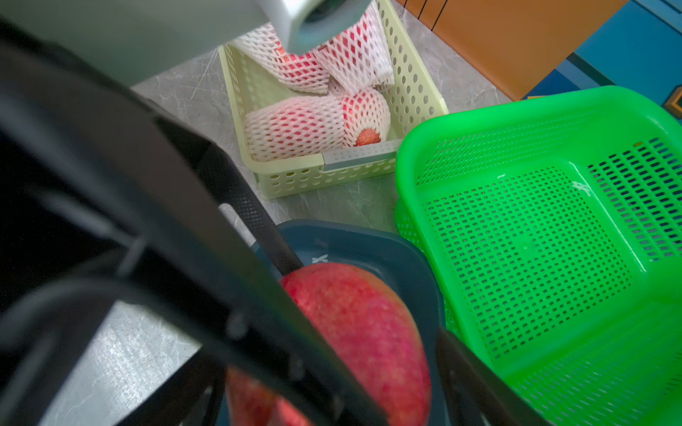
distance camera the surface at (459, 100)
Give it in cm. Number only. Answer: 38.7
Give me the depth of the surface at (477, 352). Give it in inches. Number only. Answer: 6.2
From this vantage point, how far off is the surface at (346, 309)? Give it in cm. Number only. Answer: 6.8
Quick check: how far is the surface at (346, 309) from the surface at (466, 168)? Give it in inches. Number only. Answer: 11.9
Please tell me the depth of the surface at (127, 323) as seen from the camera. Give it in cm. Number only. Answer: 21.2
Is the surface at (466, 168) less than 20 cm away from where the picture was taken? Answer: no
